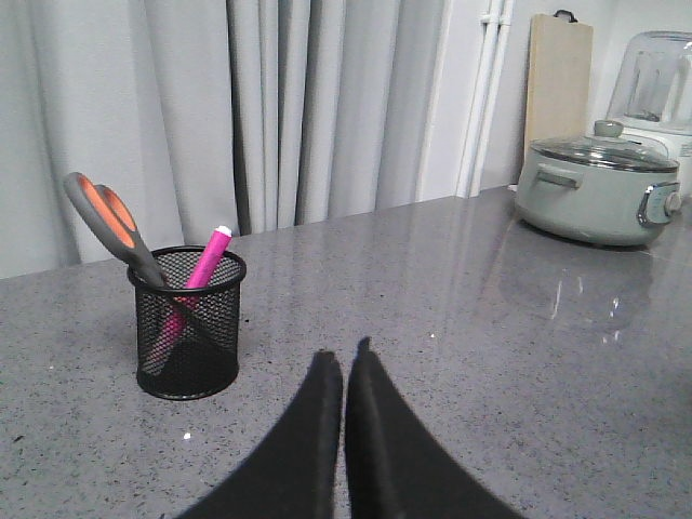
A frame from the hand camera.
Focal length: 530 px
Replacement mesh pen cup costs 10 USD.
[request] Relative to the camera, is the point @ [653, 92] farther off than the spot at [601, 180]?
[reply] Yep
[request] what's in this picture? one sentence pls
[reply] A speckled grey countertop with a black mesh cup holding a grey and orange handled tool and a pink stick-like item, plus a lidded cooker, a wooden board and a clear-topped appliance at the back right, with pale curtains behind.
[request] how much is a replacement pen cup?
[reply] 10 USD
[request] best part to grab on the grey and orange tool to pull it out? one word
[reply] Handle
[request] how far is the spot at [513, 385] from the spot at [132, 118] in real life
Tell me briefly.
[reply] Around 0.487 meters, point to point.
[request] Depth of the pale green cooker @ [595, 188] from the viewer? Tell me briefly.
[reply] About 0.804 meters.
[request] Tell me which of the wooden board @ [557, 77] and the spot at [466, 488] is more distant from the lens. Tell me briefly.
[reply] The wooden board @ [557, 77] lies farther out.
